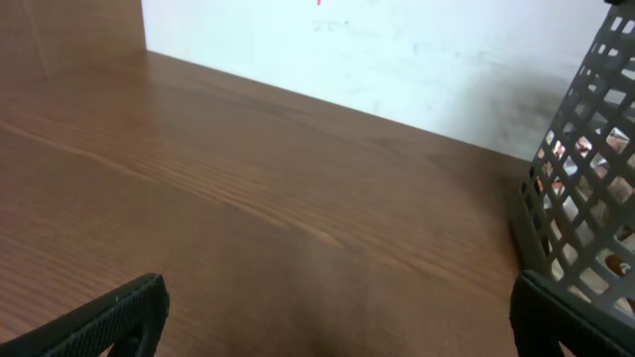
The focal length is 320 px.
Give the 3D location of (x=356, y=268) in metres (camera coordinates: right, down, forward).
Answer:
(0.035, 0.086, 0.309)

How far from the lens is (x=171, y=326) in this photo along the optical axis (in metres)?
0.23

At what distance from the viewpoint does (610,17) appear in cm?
29.6

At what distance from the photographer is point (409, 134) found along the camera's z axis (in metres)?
0.57

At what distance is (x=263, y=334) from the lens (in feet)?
0.79

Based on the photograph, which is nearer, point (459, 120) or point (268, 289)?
point (268, 289)

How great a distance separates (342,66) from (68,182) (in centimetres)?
44.2

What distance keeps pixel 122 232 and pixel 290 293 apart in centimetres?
16.3

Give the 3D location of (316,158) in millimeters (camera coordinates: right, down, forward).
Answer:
(-6, -29, 451)

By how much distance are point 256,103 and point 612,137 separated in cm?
46.9

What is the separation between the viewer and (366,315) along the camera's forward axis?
0.885 feet

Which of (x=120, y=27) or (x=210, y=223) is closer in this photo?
(x=210, y=223)

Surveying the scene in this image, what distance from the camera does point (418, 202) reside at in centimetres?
41.2

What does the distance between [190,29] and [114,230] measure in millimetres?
479

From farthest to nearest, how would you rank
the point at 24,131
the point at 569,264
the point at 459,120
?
the point at 459,120 → the point at 24,131 → the point at 569,264

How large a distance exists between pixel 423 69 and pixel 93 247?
51.9 centimetres

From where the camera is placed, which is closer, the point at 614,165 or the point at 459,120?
the point at 614,165

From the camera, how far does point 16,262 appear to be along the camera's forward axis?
251 millimetres

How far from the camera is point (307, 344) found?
0.24 meters

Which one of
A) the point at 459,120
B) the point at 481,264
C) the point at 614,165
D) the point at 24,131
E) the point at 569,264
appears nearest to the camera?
the point at 614,165

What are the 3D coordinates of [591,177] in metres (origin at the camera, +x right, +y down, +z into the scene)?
(0.228, -0.001, 0.268)

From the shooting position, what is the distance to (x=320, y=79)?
1.983 ft

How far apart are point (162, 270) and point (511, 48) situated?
1.832ft
